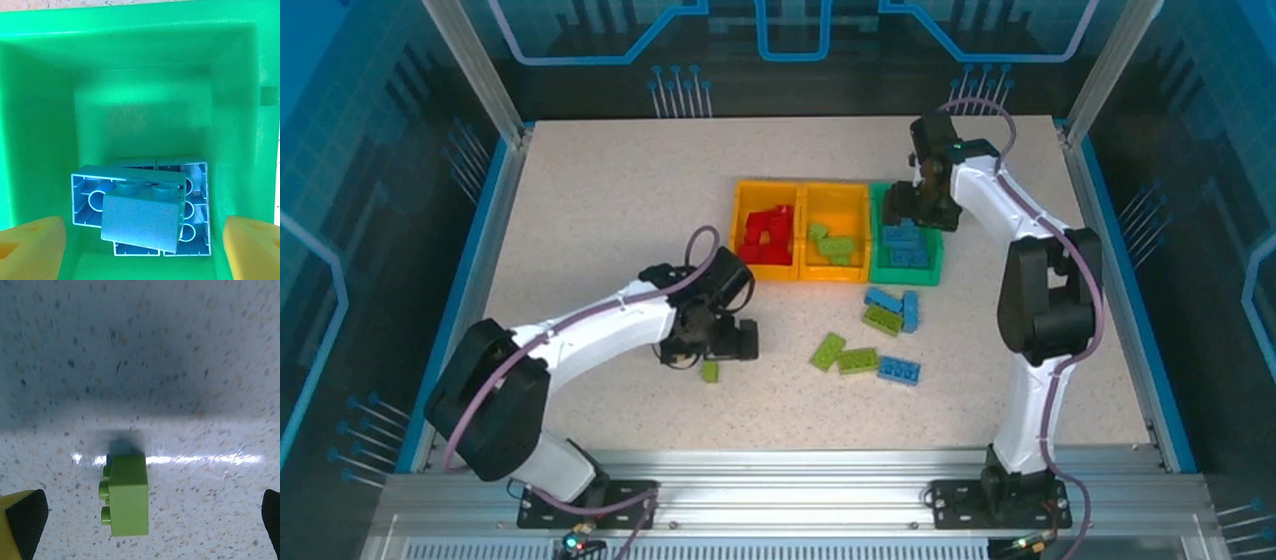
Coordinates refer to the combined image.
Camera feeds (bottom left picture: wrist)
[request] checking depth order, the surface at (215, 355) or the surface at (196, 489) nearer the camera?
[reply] surface at (215, 355)
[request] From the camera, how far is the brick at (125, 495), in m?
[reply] 0.110
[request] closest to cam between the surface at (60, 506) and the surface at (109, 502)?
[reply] surface at (109, 502)
